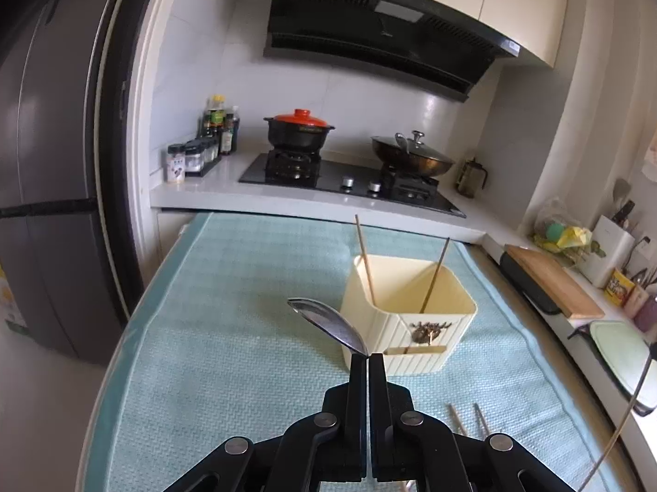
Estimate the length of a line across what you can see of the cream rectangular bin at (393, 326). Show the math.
Actual size ≈ 19.3 cm
Edge pixels: (369, 255), (446, 360)
Size in the image = √((446 - 369)² + (360 - 255)²) = 130 px
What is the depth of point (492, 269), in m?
0.804
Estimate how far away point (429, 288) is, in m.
0.451
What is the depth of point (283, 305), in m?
0.473
